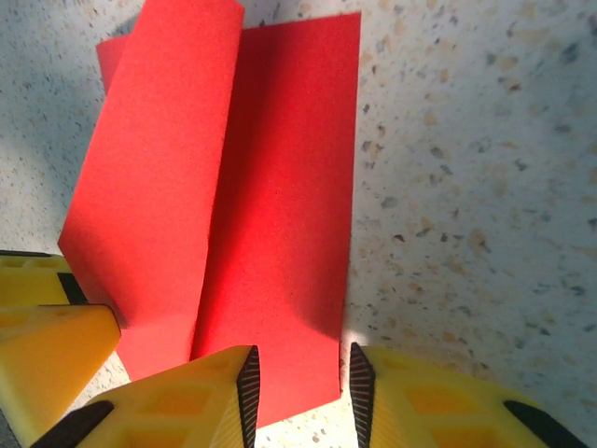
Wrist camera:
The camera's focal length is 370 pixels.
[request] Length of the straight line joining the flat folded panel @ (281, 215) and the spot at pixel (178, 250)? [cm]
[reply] 4.0 cm.
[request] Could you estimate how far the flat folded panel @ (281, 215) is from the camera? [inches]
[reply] 3.8 in.
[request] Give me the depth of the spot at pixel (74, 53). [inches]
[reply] 5.7 in.
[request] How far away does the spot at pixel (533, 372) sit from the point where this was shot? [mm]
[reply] 73 mm.
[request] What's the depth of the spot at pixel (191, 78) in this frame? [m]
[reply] 0.092 m.
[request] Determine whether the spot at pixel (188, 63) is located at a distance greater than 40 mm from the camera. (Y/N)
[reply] Y.
